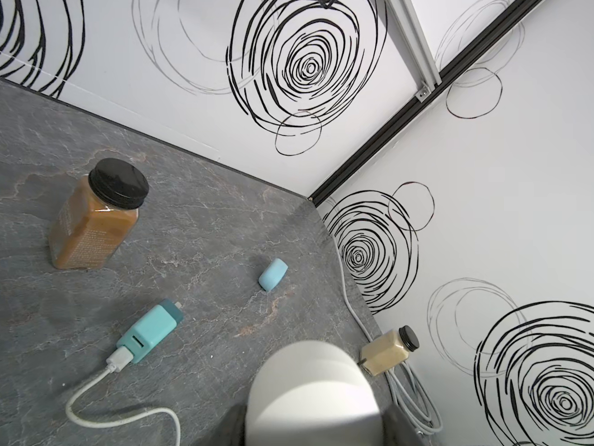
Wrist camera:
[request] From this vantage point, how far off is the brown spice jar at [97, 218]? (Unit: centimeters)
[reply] 25
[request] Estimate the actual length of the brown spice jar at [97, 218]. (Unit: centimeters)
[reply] 11
